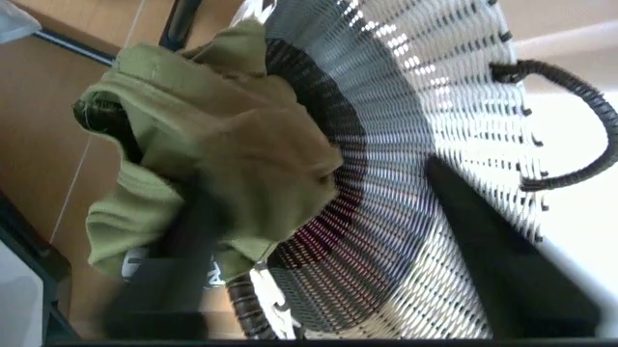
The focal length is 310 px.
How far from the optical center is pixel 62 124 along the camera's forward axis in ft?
1.69

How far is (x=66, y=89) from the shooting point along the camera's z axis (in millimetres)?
505

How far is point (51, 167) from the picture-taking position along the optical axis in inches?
20.43

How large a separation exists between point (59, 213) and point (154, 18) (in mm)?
370

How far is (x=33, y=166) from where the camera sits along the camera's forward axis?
19.98 inches

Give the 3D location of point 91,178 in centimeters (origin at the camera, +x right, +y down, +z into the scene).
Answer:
(-37.9, 0.9, 54.9)

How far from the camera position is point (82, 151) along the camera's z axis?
0.54 m

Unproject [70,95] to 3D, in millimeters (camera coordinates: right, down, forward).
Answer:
(-390, -128, 512)

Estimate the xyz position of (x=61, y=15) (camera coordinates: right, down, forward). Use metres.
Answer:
(-0.371, -0.238, 0.470)

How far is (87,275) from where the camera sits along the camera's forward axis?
584mm

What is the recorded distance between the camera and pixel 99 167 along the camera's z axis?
551 mm

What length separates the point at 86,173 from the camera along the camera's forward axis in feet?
1.78

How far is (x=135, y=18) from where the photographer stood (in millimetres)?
510

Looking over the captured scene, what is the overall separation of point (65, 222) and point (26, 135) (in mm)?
155
